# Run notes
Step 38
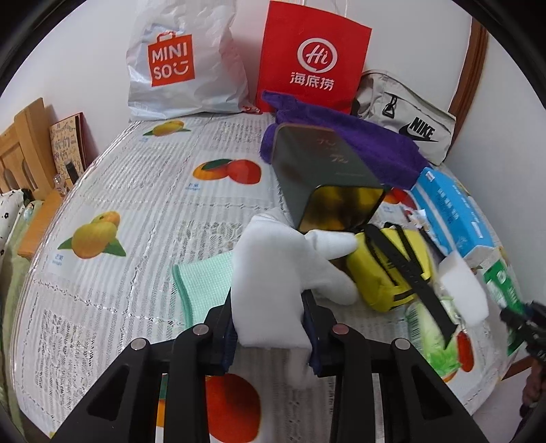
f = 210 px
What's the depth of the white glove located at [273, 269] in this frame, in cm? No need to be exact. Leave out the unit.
10
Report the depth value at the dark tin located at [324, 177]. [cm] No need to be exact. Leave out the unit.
16
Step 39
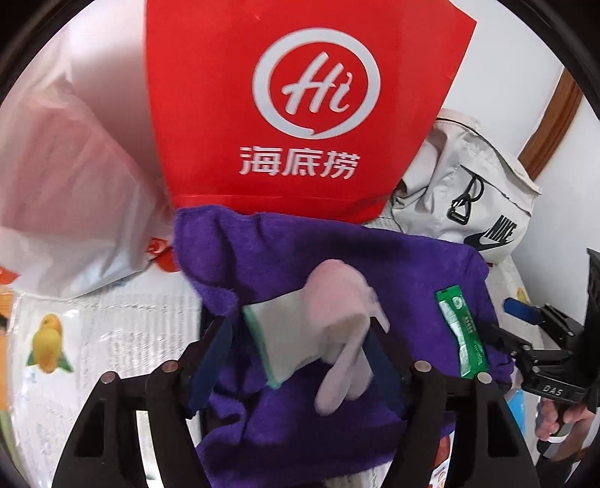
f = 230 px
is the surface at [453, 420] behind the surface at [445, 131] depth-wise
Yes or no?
No
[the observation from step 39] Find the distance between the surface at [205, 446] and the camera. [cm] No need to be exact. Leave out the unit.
10
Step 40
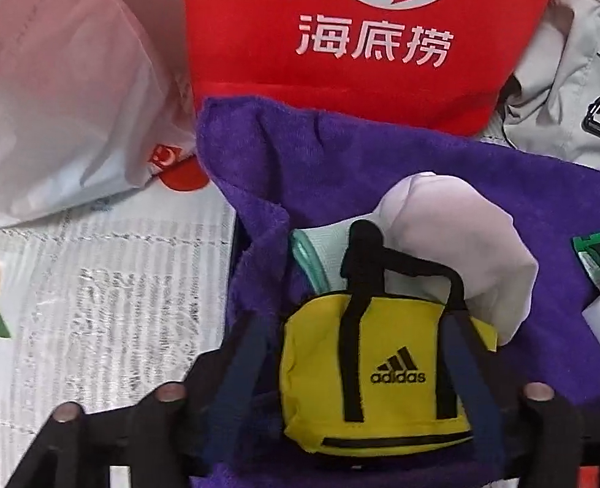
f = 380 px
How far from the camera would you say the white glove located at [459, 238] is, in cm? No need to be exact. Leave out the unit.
17
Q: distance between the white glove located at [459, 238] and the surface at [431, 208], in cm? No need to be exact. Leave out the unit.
2
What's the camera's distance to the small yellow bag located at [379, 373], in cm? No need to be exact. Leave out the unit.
16
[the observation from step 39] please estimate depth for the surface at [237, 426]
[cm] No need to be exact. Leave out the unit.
12
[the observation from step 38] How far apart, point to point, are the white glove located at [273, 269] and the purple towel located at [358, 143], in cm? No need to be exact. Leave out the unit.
37
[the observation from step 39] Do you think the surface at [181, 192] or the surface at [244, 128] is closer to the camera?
surface at [244, 128]
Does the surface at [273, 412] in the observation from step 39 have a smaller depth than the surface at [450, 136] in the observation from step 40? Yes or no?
Yes
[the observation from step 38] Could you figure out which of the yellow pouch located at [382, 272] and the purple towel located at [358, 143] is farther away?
purple towel
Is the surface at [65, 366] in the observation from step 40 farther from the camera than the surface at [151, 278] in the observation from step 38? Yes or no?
Yes
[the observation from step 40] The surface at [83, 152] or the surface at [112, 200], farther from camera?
surface at [112, 200]
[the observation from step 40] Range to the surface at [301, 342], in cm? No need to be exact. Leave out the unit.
16
